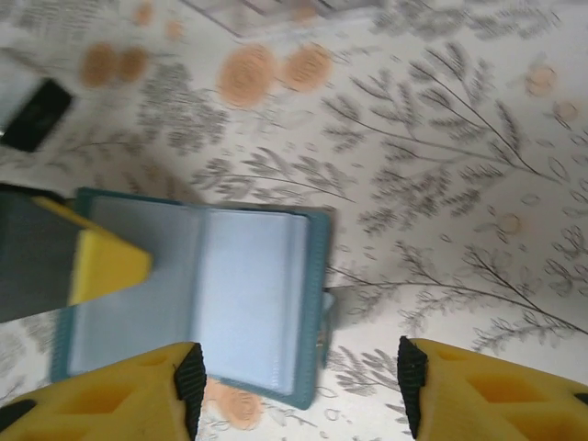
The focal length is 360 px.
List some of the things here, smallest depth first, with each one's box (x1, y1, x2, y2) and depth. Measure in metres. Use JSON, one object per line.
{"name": "black and yellow tool", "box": [0, 188, 152, 322], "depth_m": 0.158}
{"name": "white and black object", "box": [0, 51, 73, 153], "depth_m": 0.173}
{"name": "teal storage box", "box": [51, 188, 332, 409], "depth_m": 0.211}

